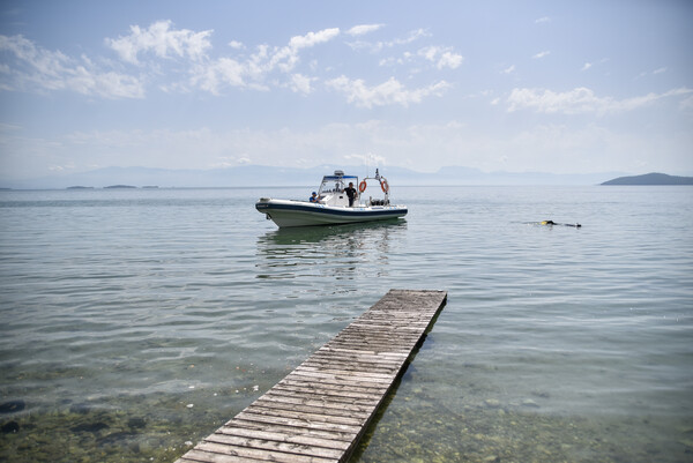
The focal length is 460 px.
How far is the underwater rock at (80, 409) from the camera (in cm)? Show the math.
Edge pixels: (69, 408), (91, 410)
Physical size ~ 26.9 cm
Size in pixels = sqrt((91 - 69)**2 + (410 - 408)**2) = 22 px
Distance = focal length * physical size / size in pixels = 460 * 26.9 / 22 = 562.5 cm
